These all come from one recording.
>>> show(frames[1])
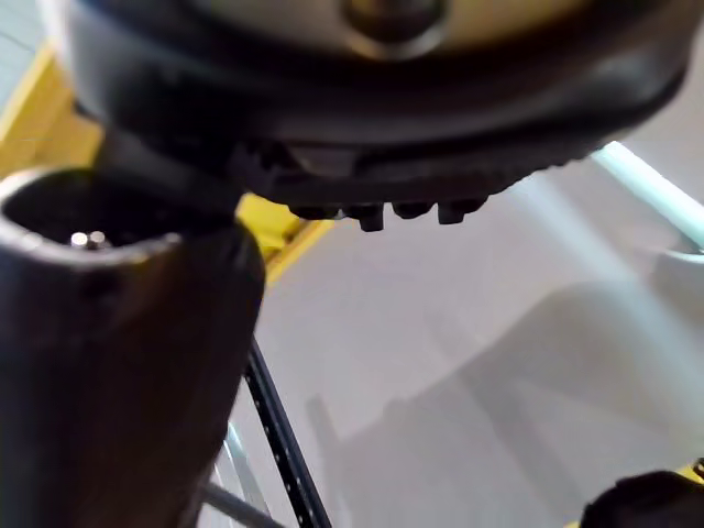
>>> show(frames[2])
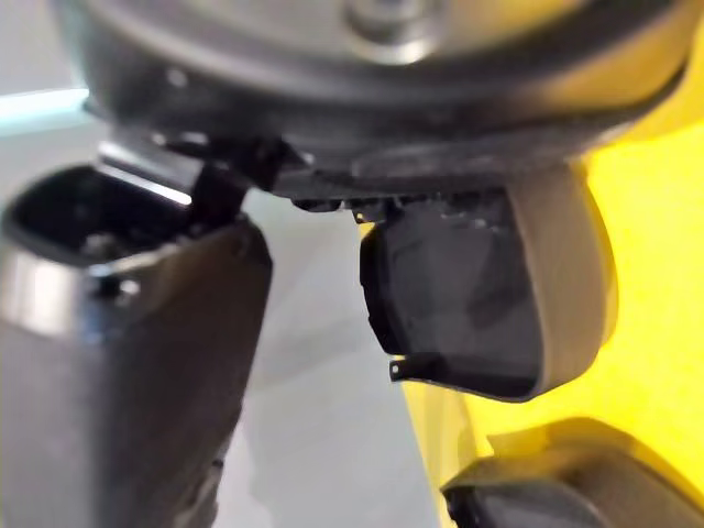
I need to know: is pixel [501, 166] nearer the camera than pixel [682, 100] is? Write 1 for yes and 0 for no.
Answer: 1
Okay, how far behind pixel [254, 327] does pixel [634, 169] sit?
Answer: 4.5 cm.
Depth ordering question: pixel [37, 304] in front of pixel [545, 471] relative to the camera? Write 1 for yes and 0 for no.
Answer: 1
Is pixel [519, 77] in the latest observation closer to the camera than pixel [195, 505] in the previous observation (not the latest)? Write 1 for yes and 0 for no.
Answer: 1
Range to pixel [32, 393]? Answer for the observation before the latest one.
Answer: 3.8 cm.
